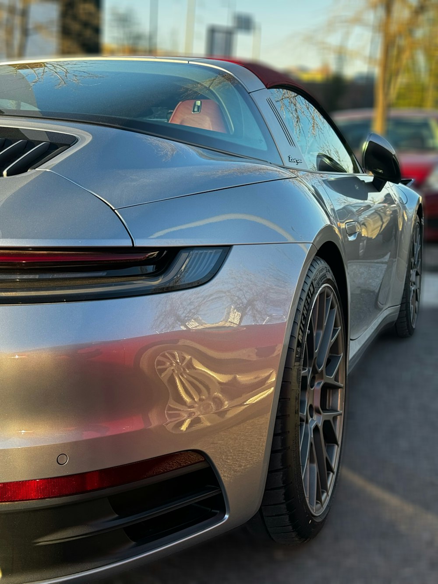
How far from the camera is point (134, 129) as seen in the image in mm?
2238

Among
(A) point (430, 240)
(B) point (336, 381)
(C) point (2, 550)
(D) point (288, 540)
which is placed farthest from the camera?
(A) point (430, 240)

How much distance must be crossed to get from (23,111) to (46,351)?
3.58 feet

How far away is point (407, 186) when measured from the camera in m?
4.50

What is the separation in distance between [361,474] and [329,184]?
1.08 metres

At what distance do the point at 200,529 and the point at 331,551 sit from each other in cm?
59

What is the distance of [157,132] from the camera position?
227cm

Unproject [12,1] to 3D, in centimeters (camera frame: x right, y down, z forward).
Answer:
(-573, -802, 2044)

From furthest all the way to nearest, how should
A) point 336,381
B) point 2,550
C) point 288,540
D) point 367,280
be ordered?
point 367,280 → point 336,381 → point 288,540 → point 2,550

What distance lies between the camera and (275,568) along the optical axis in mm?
2121

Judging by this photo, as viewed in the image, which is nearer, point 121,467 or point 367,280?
point 121,467

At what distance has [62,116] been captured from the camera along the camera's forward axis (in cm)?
232

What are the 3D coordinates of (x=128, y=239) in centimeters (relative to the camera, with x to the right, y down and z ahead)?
(-20, -12, 166)

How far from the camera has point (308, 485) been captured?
2.23 meters

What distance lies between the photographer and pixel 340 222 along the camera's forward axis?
2.59 metres

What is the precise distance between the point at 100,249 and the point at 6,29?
20.6 m

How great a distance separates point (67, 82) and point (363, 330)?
157cm

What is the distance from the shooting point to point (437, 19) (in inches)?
512

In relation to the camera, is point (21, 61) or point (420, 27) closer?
point (21, 61)

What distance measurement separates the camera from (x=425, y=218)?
8148mm

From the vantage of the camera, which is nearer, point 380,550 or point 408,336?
point 380,550

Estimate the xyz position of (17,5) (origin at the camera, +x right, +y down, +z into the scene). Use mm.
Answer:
(-5573, -7915, 20406)

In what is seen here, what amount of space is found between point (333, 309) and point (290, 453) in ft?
2.14
